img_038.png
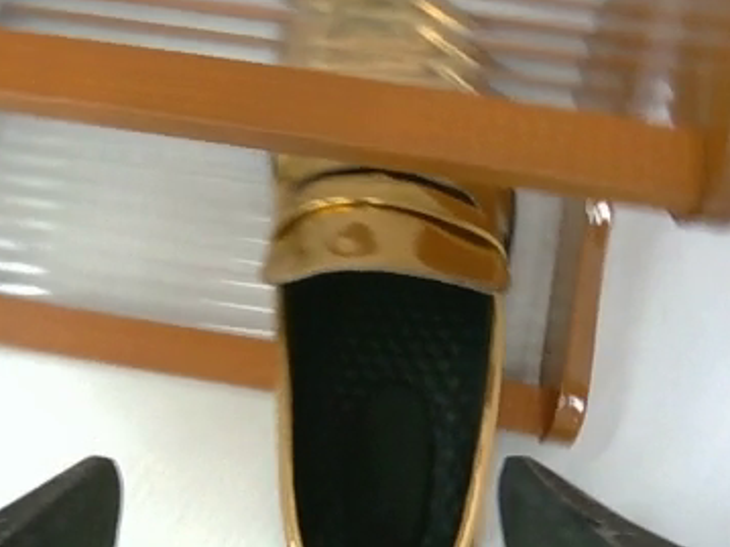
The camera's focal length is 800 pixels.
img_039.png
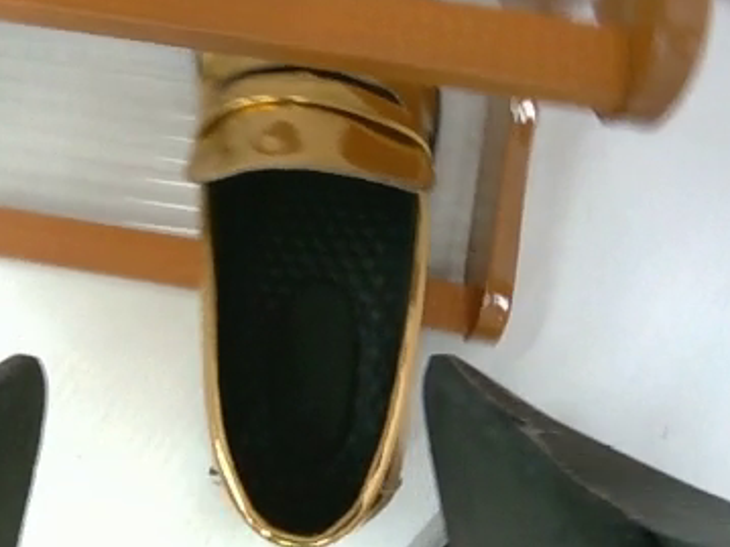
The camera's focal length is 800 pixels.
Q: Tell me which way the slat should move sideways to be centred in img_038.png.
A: Right.
